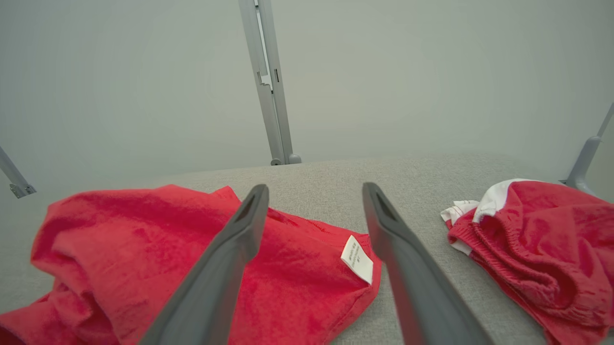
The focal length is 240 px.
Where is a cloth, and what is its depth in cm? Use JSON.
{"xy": [534, 233], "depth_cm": 20.4}
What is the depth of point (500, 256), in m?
0.194
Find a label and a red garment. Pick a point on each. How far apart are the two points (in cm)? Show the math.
Label: pixel (355, 258), depth ≈ 18.8 cm
Red garment: pixel (122, 240), depth ≈ 18.2 cm
Offset in the image plane ≈ 18.3 cm
Depth offset = 18.8 - 18.2 = 0.6 cm
Straight-line distance = √(offset in the image plane² + depth offset²) = √(18.3² + 0.6²) = 18.3 cm
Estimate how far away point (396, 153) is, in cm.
74.3
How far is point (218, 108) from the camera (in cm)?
68.4
